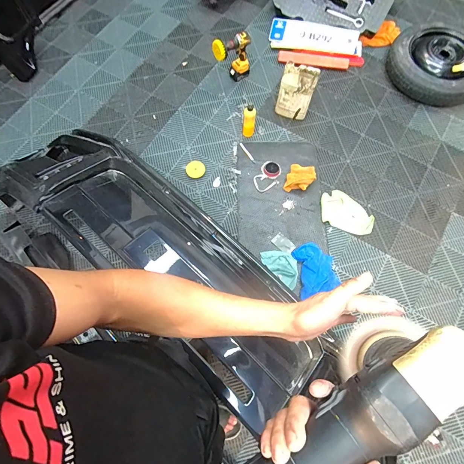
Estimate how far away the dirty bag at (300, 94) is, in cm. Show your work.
Edges: (303, 65), (288, 118)
Physical size ≈ 28.5 cm
Apparent size = √((303 - 288)² + (118 - 65)²) = 55 px
Focal length ≈ 290 px
Depth = focal length · physical size / apparent size = 290 · 28.5 / 55 = 150.3 cm
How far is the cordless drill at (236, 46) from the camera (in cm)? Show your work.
Edges: (237, 33), (237, 81)
Physical size ≈ 26.6 cm
Apparent size = 81 - 33 = 48 px
Depth = focal length · physical size / apparent size = 290 · 26.6 / 48 = 160.7 cm
